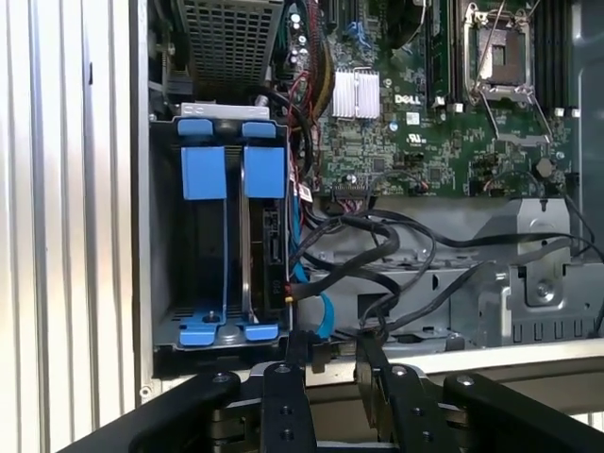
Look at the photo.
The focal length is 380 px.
Between the board at column 424, row 122 and the grey cage at column 492, row 273, what's closest to the camera? Return JSON.
=> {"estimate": "grey cage"}
Tell me the distance from the viewpoint to the CPU socket at column 499, row 46. I need it in inches. Return JSON.
=> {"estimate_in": 14.7}
Could you estimate how far the point at column 532, row 291 is from the camera? I need it in inches. Return JSON.
=> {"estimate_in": 11.4}
Would the point at column 416, row 308 be farther from the viewpoint than the point at column 84, row 222? Return JSON.
=> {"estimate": false}
I'd like the distance from the camera to the point at column 76, row 195. I need it in inches. Return JSON.
=> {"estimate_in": 12.3}
